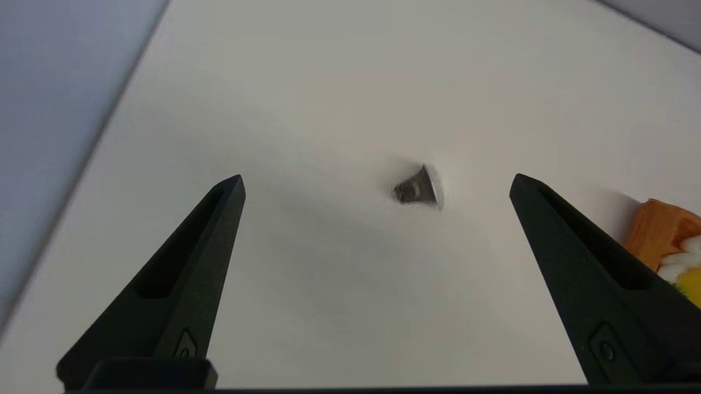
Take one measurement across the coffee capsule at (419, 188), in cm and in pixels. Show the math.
Physical span ≈ 2.6 cm
Endpoints: (417, 204), (423, 164)
Apparent span = √((423 − 417)² + (204 − 164)²) = 40 px
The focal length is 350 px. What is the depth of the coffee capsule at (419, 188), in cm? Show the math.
Distance = focal length × physical span ÷ apparent span = 350 × 2.6 ÷ 40 = 22.8 cm
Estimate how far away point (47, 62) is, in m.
0.26
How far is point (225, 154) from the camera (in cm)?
25.9
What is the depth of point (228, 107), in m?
0.26
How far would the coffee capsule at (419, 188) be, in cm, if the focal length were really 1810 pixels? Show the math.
Distance = focal length × physical span ÷ apparent span = 1810 × 2.6 ÷ 40 = 117.7 cm
